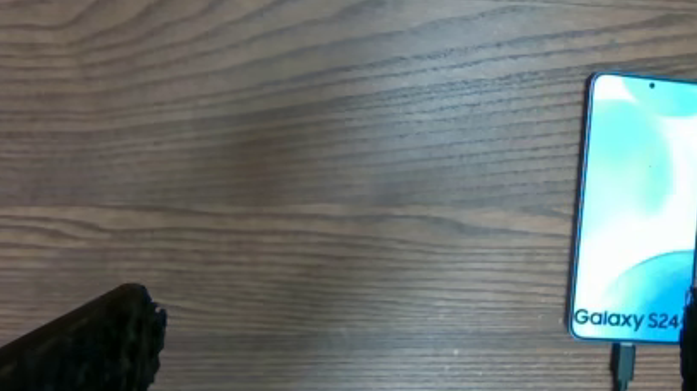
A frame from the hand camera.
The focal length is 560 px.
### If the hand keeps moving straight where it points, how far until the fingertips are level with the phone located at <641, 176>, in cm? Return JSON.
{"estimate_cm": 21.1}

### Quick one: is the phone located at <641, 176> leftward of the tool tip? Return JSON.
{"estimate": false}

